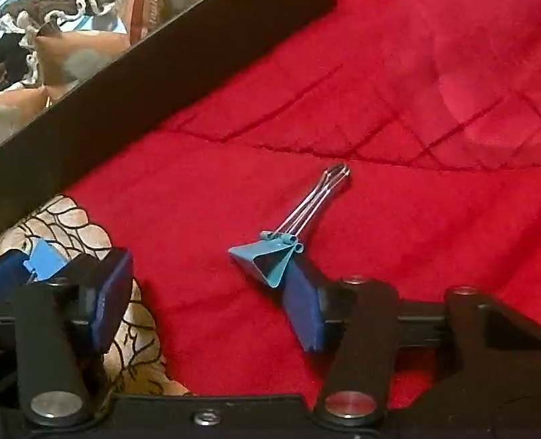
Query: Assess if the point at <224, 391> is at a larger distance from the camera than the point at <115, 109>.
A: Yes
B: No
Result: B
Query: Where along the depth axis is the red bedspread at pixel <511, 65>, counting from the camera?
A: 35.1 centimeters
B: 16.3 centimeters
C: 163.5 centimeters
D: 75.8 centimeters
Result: B
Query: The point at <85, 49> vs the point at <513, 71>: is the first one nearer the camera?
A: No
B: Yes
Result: A
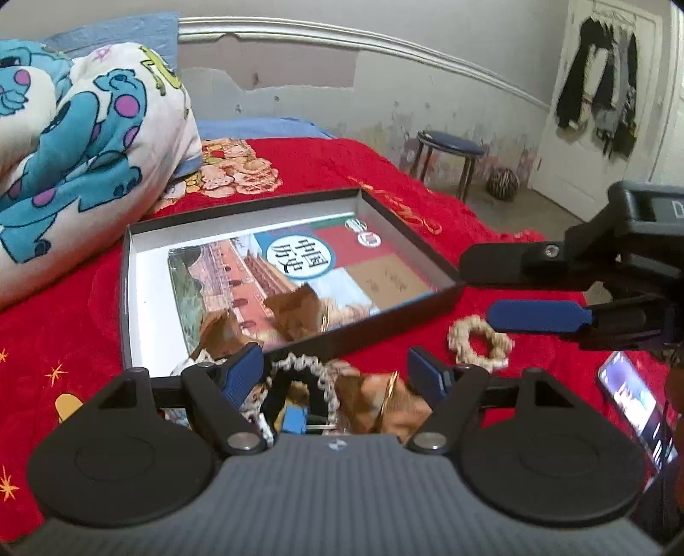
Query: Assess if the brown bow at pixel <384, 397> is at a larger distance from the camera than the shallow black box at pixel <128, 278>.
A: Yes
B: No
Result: B
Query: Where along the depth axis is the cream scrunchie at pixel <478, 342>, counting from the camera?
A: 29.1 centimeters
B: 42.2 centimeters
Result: A
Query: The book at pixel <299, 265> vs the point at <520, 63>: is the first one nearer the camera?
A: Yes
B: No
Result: A
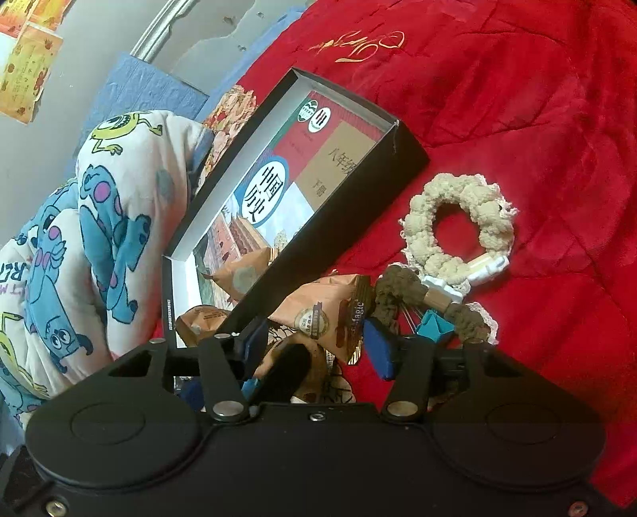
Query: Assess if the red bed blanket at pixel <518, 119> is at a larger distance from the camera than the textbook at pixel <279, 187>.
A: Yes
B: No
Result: B
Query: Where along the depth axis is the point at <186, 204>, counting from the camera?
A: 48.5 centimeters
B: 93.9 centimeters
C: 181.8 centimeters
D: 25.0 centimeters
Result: A
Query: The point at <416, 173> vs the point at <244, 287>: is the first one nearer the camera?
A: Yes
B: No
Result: A
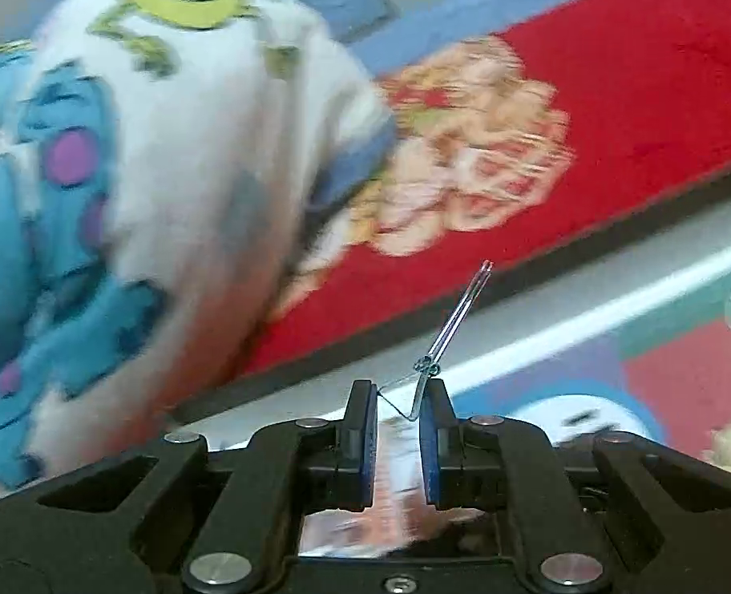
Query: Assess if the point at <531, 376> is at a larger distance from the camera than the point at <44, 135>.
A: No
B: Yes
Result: A
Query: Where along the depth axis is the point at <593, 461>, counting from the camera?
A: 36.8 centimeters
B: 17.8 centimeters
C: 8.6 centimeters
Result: C
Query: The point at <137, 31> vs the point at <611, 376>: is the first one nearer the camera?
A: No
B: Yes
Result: A
